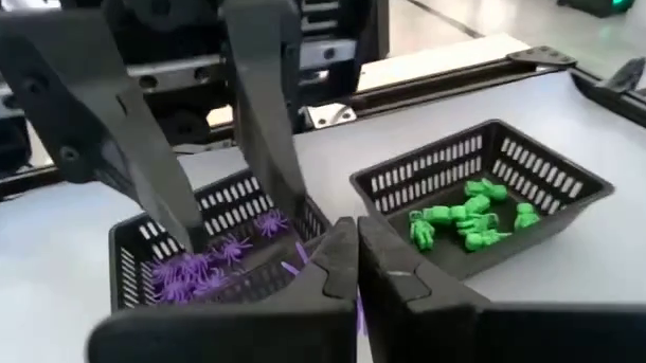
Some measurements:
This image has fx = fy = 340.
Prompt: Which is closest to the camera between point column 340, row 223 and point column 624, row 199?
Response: Point column 340, row 223.

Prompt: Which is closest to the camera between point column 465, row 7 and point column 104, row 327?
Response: Point column 104, row 327.

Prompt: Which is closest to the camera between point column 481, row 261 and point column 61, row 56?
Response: Point column 61, row 56.

